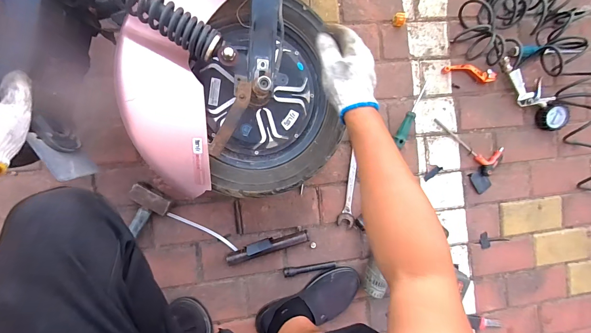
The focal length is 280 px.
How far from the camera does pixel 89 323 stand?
1.111 ft

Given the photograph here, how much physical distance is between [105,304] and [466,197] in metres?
0.809

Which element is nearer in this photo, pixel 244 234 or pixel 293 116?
pixel 293 116

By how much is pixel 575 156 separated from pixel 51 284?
118.7cm

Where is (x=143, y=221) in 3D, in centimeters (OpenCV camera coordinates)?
(-33.3, 12.0, 61.2)

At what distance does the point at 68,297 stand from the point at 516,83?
102.6 centimetres

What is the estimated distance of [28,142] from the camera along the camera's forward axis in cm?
37.1

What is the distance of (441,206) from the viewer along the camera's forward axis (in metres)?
0.739

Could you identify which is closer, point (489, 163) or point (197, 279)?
point (197, 279)

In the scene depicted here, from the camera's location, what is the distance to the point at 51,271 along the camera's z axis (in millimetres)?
326

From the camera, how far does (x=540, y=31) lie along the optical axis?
2.592 feet

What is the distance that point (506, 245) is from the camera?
0.751 m

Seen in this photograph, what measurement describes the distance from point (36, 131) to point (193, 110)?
221 millimetres

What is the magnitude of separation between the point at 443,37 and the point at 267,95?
57.4 cm

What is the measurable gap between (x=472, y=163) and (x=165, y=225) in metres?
0.793

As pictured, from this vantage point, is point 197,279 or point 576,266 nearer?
point 197,279

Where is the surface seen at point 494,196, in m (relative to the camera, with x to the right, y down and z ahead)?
(0.543, 0.082, 0.764)

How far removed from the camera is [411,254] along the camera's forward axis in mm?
334

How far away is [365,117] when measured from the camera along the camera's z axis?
387 millimetres

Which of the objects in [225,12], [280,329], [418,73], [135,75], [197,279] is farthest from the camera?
[418,73]

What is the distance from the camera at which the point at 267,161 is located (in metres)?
0.529

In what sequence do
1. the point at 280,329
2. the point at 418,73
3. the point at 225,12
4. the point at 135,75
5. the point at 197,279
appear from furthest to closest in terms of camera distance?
the point at 418,73, the point at 197,279, the point at 280,329, the point at 225,12, the point at 135,75

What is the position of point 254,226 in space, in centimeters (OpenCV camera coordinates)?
(-9.8, 14.3, 67.1)
